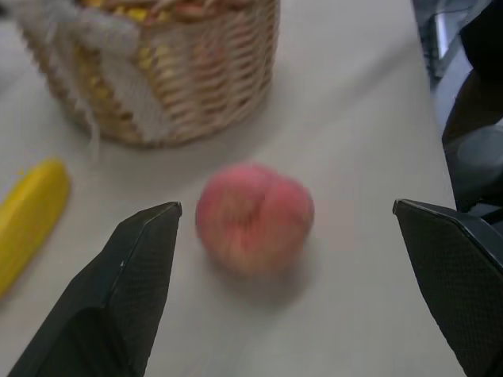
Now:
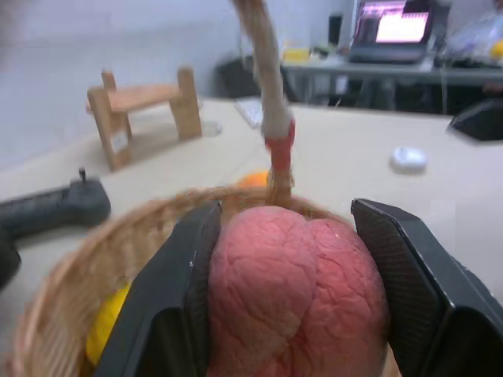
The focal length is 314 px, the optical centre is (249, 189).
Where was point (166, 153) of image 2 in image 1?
out of view
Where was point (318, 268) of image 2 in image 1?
moved
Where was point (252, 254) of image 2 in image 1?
moved
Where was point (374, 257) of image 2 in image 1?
on the gripper
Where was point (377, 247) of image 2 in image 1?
on the gripper
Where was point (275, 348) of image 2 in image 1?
moved
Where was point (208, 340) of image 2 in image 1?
on the gripper
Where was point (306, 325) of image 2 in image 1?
moved
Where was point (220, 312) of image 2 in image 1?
moved
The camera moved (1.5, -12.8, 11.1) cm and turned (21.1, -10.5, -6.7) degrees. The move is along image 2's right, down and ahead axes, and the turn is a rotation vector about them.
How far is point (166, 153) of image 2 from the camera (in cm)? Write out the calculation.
Same point in image 1: out of view, so can't triangulate
Depth ≈ 59.8 cm
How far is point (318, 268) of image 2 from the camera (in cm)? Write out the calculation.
Same point in image 1: it moved, so can't triangulate
Depth ≈ 7.5 cm
